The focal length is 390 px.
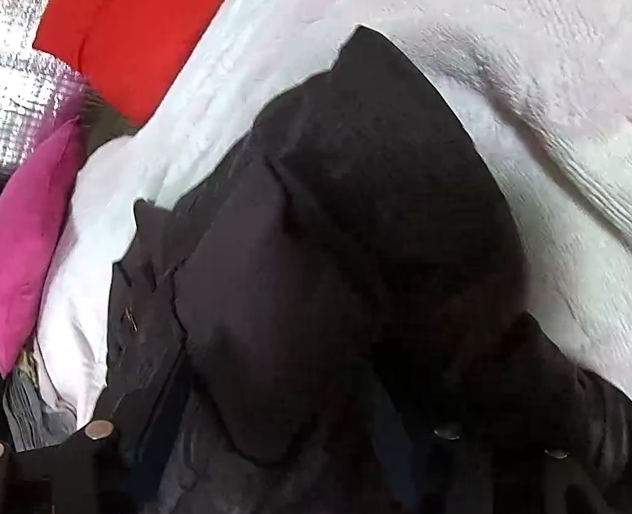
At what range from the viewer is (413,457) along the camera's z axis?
65mm

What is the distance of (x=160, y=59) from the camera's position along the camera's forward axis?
49.8 centimetres

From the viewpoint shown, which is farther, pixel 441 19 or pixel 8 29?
pixel 8 29

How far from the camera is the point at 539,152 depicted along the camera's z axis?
11.5 centimetres

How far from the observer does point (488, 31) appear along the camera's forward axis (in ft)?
0.43

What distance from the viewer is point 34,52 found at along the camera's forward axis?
0.56m

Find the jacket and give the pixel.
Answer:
[324, 282]

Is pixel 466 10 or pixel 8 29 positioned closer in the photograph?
pixel 466 10

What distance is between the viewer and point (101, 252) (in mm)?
454

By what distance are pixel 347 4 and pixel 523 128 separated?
15.5cm

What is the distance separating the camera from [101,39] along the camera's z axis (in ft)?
1.67

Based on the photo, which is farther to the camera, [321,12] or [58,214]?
[58,214]

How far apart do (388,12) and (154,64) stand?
0.47 m

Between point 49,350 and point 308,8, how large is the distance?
67.8 centimetres

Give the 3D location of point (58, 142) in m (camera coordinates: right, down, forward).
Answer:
(-0.471, -0.213, 0.565)

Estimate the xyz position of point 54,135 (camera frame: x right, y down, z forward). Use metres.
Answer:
(-0.506, -0.239, 0.590)

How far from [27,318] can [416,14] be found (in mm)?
688

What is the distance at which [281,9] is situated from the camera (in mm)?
276
